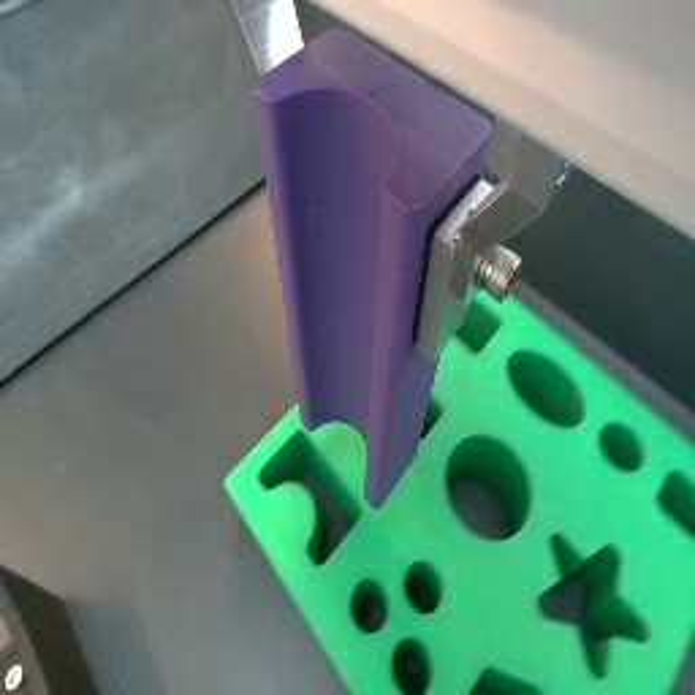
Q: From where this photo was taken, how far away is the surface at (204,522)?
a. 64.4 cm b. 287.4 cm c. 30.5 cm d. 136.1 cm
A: c
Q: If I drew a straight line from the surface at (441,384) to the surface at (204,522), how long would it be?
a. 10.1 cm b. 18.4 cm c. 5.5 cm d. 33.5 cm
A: b
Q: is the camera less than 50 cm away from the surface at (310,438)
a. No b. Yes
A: b
